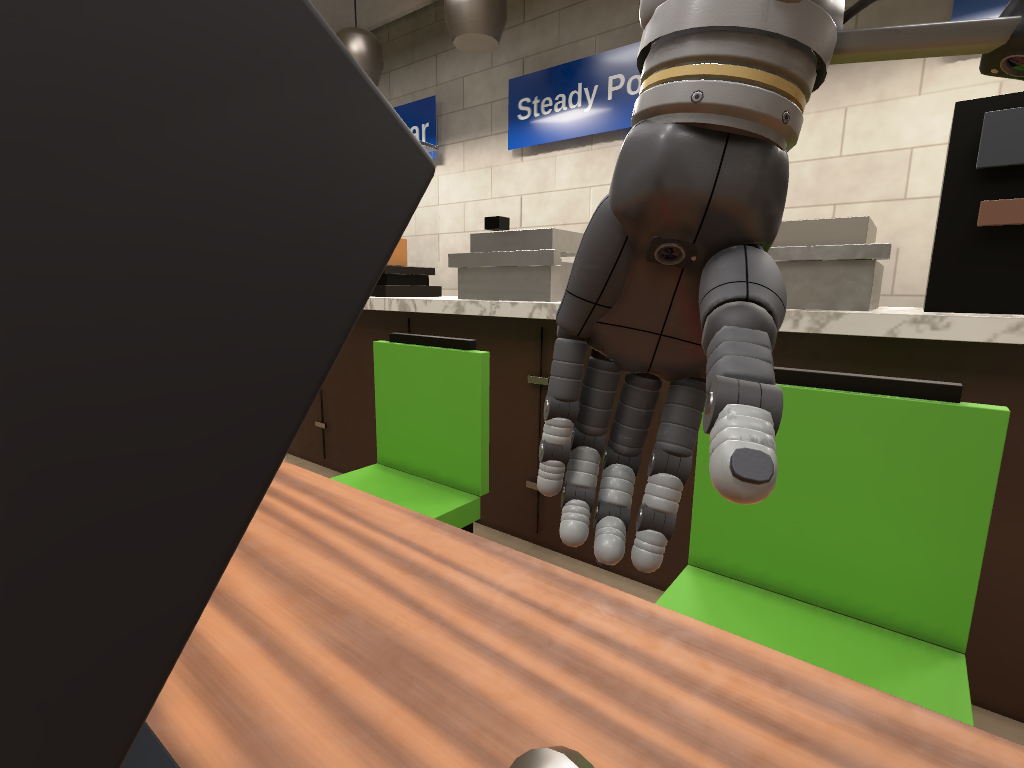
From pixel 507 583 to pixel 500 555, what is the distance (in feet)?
0.216

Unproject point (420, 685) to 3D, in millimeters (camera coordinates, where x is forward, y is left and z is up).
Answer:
(454, 79, -261)

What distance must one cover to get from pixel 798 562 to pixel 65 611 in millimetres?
1216

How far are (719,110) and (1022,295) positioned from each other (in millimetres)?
1693

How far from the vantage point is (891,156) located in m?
2.423

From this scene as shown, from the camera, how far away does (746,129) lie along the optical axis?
0.171 m

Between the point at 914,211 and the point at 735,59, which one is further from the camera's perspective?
the point at 914,211

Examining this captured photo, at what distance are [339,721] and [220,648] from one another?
0.535 ft

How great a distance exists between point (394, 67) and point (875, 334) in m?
4.262

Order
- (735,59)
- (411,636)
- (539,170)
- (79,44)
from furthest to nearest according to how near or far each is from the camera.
(539,170)
(411,636)
(735,59)
(79,44)

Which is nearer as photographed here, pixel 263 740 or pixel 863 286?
pixel 263 740

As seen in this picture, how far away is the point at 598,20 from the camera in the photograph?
3181 millimetres

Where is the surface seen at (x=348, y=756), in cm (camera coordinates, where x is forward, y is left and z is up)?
(38.4, 12.0, -27.4)

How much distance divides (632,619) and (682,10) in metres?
0.533

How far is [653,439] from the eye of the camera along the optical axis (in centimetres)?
190.4

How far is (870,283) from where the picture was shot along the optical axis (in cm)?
143.4

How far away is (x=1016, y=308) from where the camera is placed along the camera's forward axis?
133.7 cm

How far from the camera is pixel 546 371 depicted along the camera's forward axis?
2151 mm

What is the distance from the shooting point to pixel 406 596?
1.917 feet

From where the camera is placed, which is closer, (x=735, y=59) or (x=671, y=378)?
(x=735, y=59)

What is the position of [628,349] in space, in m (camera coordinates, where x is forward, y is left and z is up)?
(0.234, -0.052, 0.015)

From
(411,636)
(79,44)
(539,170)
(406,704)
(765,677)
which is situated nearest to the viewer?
(79,44)

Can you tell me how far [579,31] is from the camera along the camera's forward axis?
326.4cm
